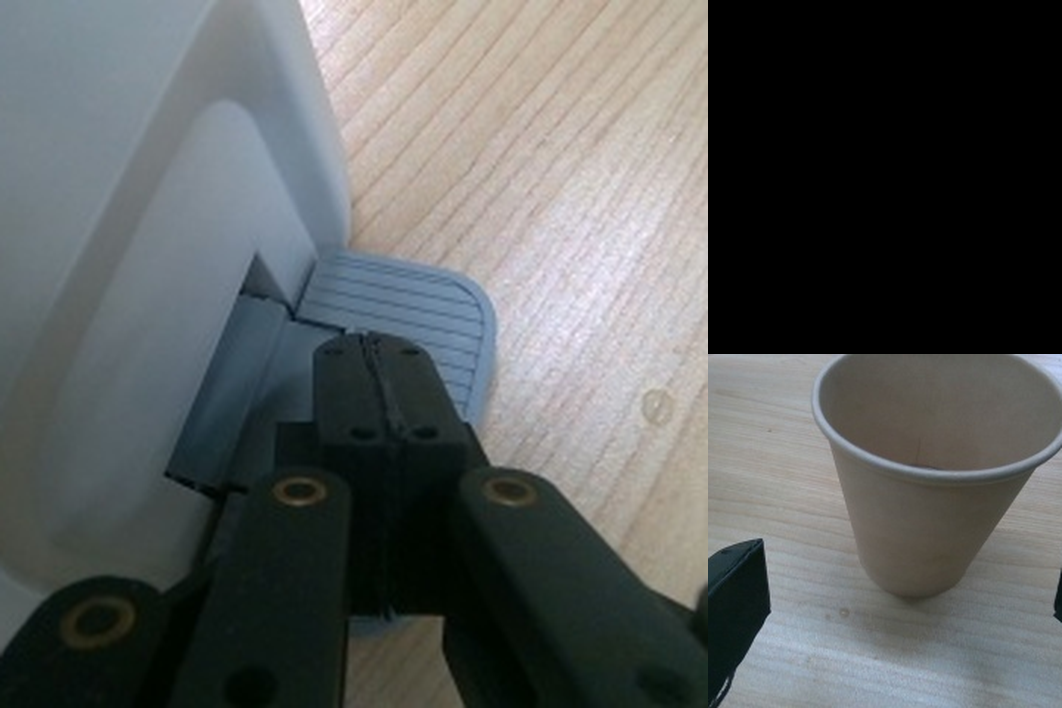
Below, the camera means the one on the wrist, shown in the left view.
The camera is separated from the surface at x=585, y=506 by 11.2 cm.
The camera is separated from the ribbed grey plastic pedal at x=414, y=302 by 12.3 cm.
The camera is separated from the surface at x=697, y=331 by 12.0 cm.
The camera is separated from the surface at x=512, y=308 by 12.9 cm.
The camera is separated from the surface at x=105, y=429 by 7.4 cm.
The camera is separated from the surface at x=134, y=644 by 5.2 cm.
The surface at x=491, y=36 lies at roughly 15.7 cm from the camera.
